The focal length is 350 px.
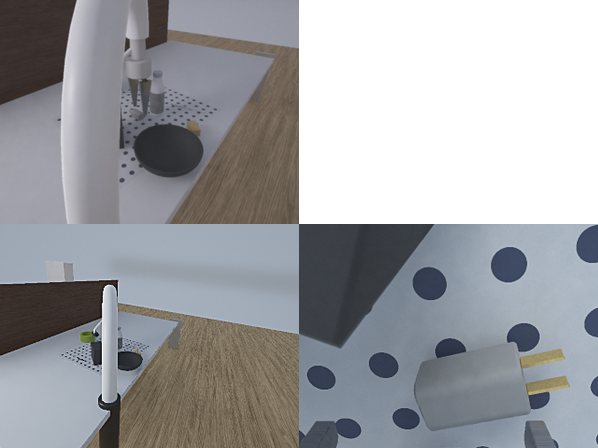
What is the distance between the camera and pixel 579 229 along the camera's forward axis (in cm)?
12.2

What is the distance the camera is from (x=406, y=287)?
13.7 centimetres

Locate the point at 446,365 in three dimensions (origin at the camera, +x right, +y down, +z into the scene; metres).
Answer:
(-0.001, 0.012, 0.137)

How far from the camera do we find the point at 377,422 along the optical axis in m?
0.17

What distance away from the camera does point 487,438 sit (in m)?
0.17

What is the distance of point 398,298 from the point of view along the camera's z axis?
0.14 meters

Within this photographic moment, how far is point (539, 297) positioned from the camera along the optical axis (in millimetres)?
134

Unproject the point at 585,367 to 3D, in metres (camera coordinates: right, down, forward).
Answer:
(0.059, 0.013, 0.146)

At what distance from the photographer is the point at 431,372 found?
0.14 metres

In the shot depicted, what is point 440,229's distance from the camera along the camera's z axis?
12.6 centimetres

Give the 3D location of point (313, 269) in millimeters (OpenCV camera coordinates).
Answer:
(-13, -7, 35)

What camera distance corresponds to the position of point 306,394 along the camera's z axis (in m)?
0.17
